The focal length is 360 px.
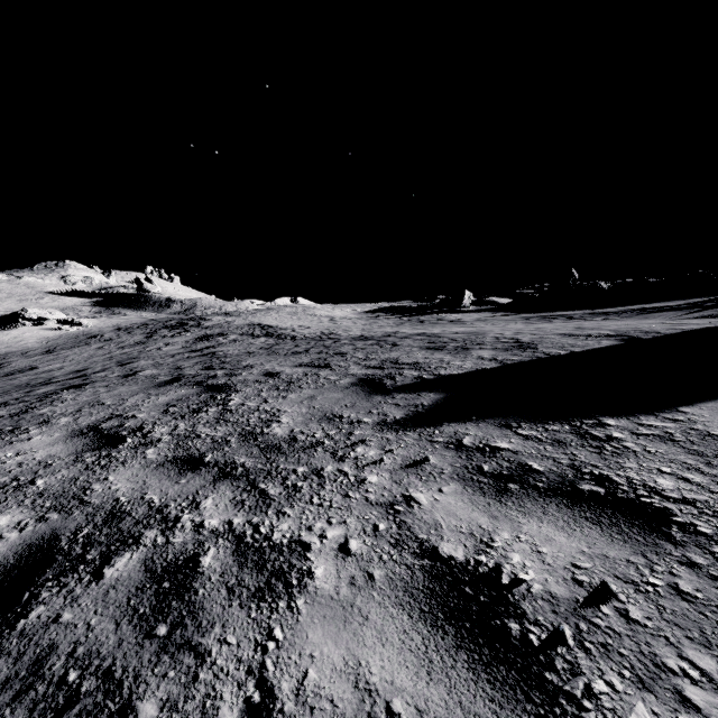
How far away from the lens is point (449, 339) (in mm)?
10953

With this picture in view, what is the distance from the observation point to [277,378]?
6.19 m

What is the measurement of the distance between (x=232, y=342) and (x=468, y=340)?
11.1m

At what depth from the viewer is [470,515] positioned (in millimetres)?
1855

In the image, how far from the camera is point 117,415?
4.48 m

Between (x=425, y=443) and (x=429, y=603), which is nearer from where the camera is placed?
(x=429, y=603)

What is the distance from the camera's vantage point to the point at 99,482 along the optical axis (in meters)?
2.58

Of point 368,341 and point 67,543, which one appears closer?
point 67,543

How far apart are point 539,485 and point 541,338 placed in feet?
26.3

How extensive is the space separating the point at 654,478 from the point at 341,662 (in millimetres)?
2004

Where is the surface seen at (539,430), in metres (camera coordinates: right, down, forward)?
(1.47, 0.58, 2.93)

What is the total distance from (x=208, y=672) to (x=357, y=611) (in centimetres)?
51

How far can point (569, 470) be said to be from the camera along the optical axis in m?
2.23

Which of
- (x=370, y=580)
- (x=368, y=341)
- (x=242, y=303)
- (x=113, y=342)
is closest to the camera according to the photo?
(x=370, y=580)

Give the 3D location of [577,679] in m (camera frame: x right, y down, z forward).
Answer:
(0.63, 0.92, 1.03)

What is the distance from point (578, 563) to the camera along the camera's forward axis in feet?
4.83

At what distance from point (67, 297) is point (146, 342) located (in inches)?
2138

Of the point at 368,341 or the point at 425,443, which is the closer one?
the point at 425,443

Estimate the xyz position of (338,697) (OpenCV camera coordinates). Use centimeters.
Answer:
(-6, 97, 103)

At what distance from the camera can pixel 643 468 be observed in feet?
7.17

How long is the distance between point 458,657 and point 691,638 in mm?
735

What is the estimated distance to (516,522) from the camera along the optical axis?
5.81 ft

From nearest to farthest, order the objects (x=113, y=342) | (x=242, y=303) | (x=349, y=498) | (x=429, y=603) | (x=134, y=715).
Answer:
(x=134, y=715) → (x=429, y=603) → (x=349, y=498) → (x=113, y=342) → (x=242, y=303)
